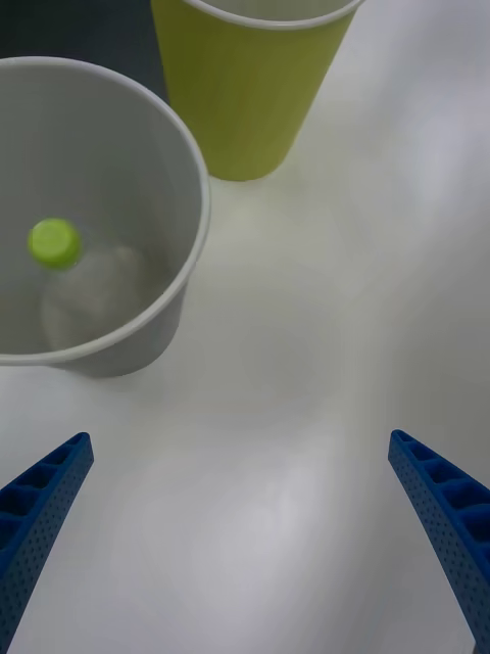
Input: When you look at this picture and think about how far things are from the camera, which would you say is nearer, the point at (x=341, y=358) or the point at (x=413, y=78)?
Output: The point at (x=341, y=358).
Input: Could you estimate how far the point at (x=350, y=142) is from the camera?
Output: 563 millimeters.
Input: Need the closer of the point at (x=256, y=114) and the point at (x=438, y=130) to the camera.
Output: The point at (x=256, y=114).
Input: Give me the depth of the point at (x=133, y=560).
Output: 400 millimeters.
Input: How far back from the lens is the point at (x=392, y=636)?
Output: 413 millimeters.
